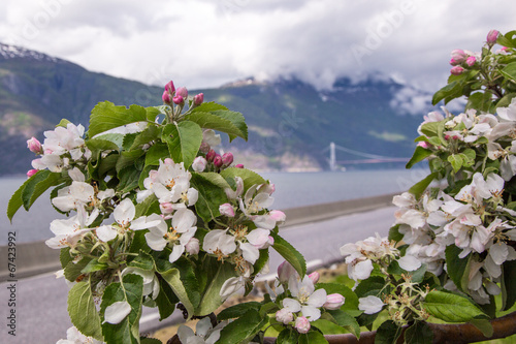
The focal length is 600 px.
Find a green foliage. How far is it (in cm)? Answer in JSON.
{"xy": [451, 307], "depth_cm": 62.8}
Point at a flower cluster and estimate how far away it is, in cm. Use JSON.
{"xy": [301, 299], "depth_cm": 57.0}
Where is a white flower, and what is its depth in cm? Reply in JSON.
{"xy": [173, 236], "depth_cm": 51.4}
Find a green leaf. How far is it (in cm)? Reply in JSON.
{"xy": [116, 117], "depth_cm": 56.8}
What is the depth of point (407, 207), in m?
0.81
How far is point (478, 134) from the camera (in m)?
0.76
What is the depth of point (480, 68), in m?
0.84
